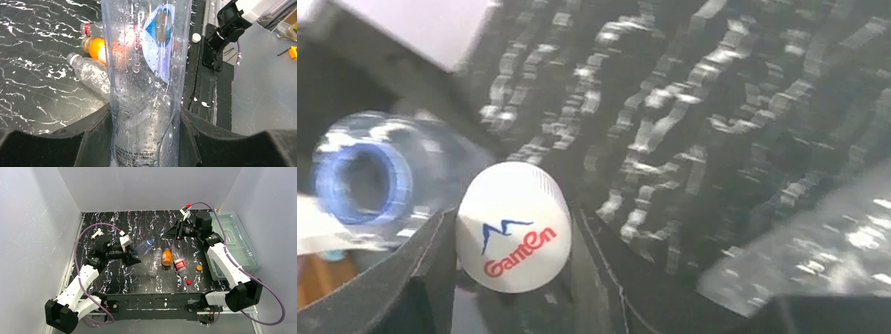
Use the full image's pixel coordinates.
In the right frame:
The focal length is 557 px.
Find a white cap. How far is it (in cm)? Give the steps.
Location: (514, 225)
Endpoints: (514, 162), (514, 292)
Size in pixels = 292 - 162 = 130 px
True size ≈ 3.3 cm
Distance = focal length * true size / size in pixels = 557 * 3.3 / 130 = 14.1 cm
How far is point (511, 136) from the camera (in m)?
0.69
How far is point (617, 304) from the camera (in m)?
0.08
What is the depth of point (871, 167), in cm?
36.0
